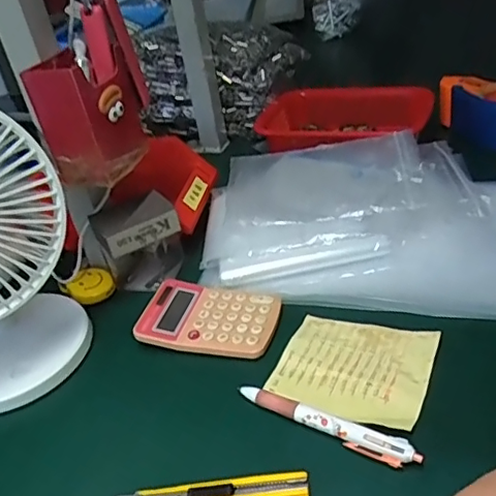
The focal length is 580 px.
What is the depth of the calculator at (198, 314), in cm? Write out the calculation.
Edge pixels: (144, 309), (274, 332)
True size across the view ≈ 11.6 cm
Size in the image = √((274 - 144)² + (332 - 309)²) = 132 px
Depth = focal length × true size / size in the image = 580 × 11.6 / 132 = 51.0 cm
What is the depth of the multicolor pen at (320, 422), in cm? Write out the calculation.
Edge pixels: (242, 386), (421, 462)
True size across the view ≈ 13.7 cm
Size in the image = √((421 - 242)² + (462 - 386)²) = 194 px
Depth = focal length × true size / size in the image = 580 × 13.7 / 194 = 41.0 cm
